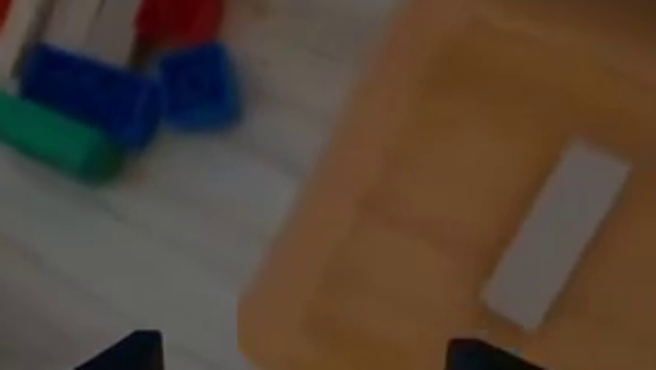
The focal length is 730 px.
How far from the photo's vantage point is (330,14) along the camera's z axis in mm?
351

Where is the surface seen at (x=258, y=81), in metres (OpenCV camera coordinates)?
(-0.034, -0.048, 0.349)

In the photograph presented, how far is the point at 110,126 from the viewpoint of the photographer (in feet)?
1.079

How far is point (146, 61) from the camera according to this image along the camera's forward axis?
0.353 metres

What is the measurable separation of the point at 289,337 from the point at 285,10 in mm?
155

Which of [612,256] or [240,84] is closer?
[612,256]

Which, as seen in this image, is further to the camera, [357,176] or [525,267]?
[357,176]

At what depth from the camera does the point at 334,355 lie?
31.6 centimetres

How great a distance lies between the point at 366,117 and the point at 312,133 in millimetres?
25

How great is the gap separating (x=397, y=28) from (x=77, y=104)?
15.1 cm

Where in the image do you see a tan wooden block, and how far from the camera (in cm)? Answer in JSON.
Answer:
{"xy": [556, 236], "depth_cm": 29.8}

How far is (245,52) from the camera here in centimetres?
35.3

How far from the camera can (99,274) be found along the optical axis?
1.116 ft

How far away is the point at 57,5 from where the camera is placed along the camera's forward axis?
14.12 inches

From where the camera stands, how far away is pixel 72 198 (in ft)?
1.152

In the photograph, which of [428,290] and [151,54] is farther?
[151,54]

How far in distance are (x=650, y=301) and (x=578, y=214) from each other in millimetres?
46

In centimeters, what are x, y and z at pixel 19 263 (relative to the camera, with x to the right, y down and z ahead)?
(-15.5, 3.9, 34.8)
